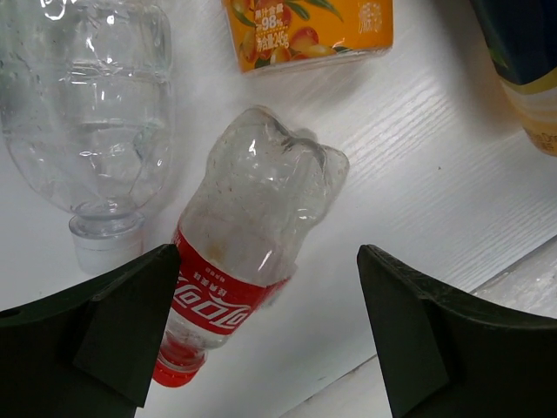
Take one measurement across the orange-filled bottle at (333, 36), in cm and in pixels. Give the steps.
Real size ≈ 5.9 cm
Endpoints: (232, 36), (392, 36)
Apparent size = 392 − 232 = 160 px
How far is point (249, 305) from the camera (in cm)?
15.1
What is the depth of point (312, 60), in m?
0.118
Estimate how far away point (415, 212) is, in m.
0.206
